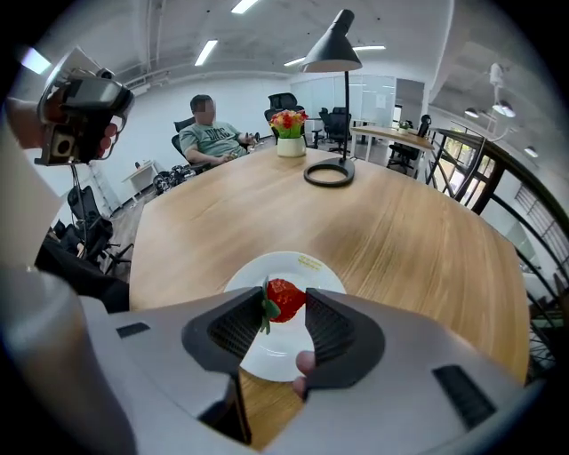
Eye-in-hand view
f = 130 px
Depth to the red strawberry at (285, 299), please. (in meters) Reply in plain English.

Depth: 0.101 m.

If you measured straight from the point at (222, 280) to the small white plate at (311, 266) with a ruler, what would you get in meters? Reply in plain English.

It's about 0.128 m.

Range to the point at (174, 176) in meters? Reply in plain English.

Approximately 2.845 m.

